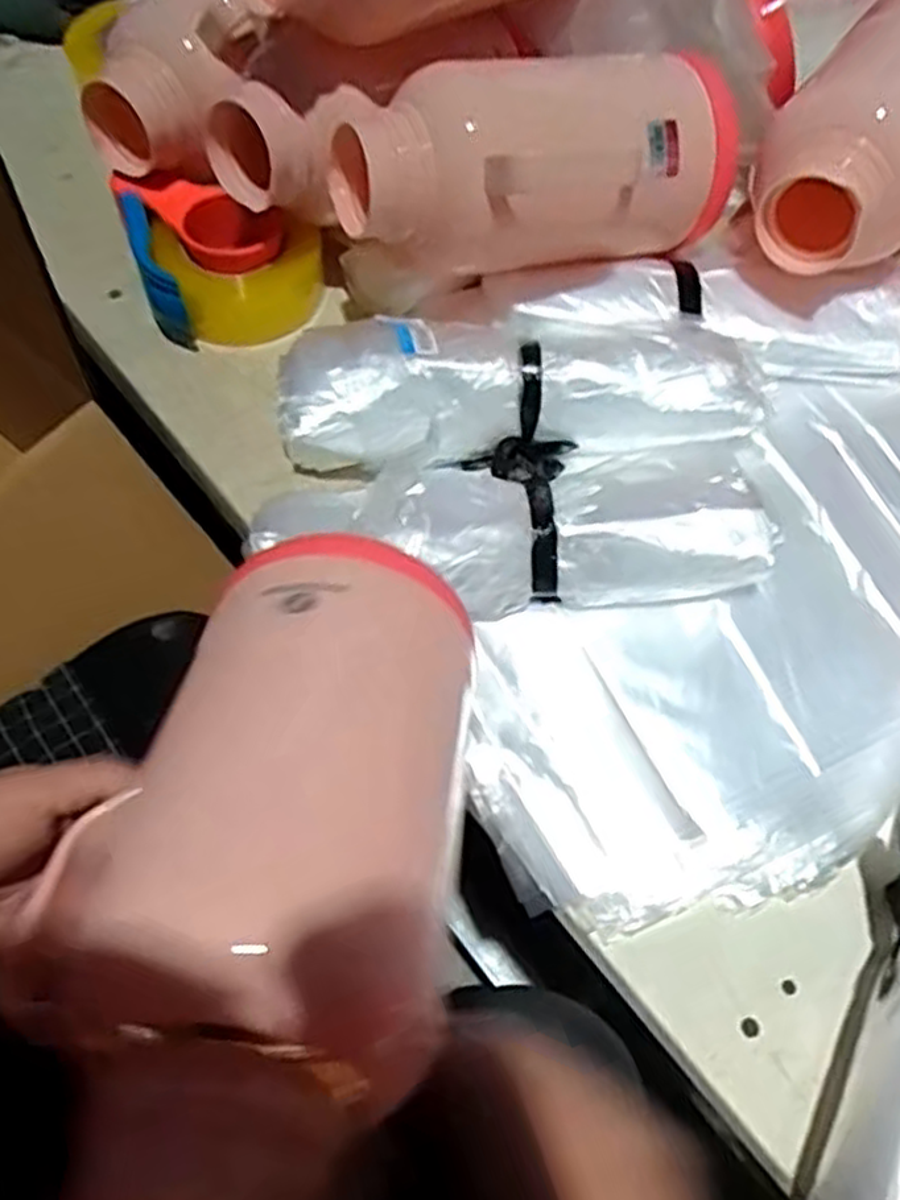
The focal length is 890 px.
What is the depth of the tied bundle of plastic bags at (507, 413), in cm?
56.6
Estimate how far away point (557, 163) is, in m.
0.527
